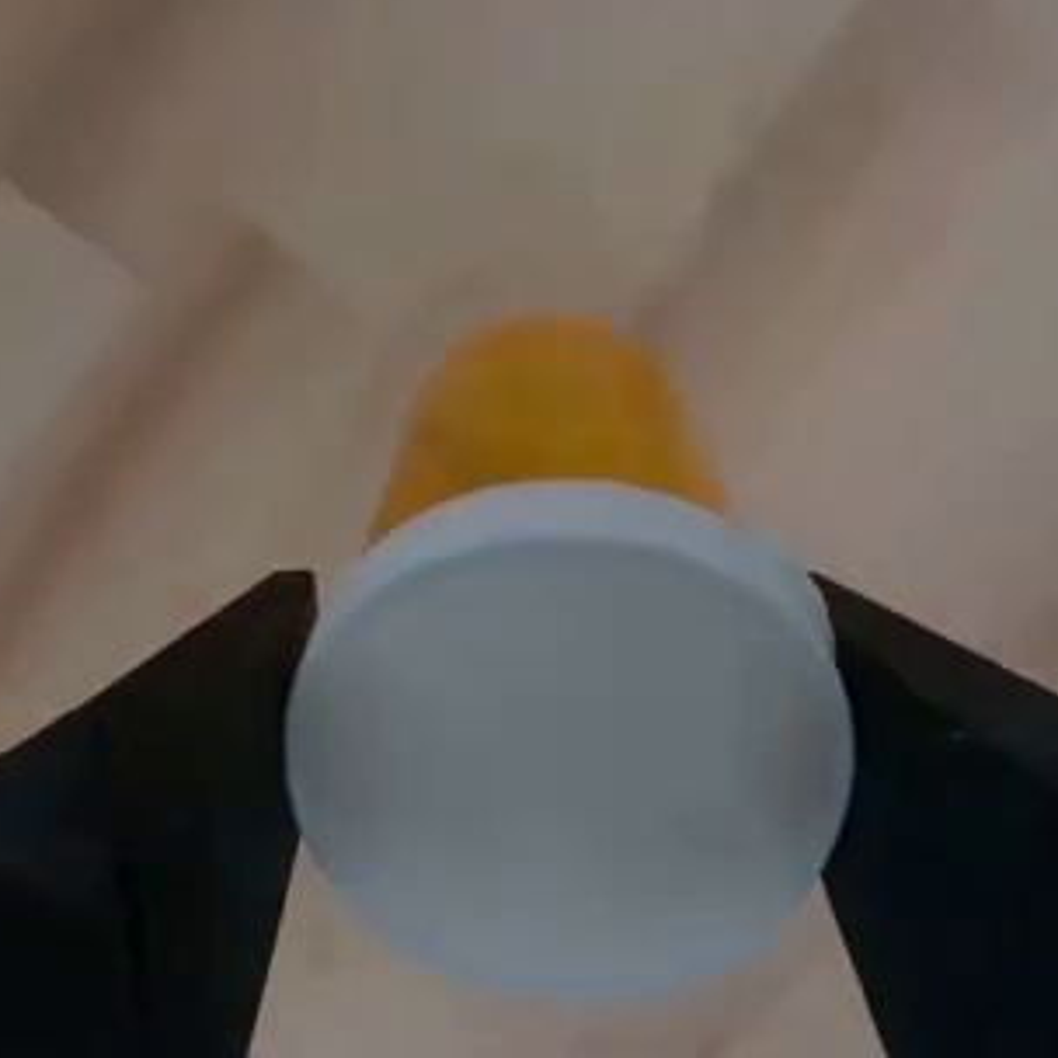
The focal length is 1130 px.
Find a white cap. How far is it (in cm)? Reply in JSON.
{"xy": [572, 746], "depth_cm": 8.8}
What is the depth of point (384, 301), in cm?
25.7
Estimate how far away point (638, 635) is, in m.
0.085
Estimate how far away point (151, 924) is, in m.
0.062
